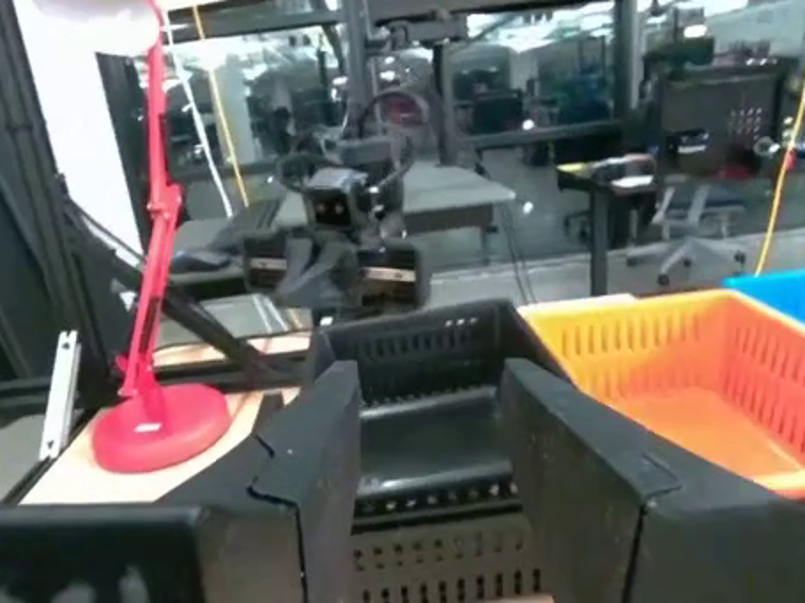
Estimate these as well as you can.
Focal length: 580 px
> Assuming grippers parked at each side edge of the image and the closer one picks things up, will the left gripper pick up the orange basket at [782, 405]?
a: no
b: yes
a: no
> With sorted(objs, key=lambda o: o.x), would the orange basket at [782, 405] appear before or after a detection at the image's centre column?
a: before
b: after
b: after
